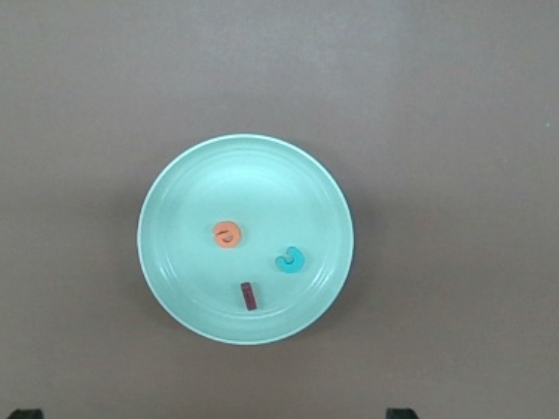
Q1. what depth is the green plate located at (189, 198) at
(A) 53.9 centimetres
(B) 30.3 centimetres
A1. (A) 53.9 centimetres

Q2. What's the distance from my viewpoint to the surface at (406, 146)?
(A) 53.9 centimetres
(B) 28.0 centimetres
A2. (A) 53.9 centimetres

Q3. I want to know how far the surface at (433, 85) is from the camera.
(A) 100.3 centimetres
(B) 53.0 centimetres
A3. (B) 53.0 centimetres

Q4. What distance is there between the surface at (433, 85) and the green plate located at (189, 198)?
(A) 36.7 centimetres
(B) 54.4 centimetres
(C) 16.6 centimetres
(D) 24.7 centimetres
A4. (D) 24.7 centimetres

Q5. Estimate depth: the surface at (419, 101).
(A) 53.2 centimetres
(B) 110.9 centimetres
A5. (A) 53.2 centimetres

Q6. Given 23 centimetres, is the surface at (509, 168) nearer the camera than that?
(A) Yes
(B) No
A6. (B) No

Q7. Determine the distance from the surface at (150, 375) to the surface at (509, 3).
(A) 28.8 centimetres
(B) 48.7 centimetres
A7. (B) 48.7 centimetres

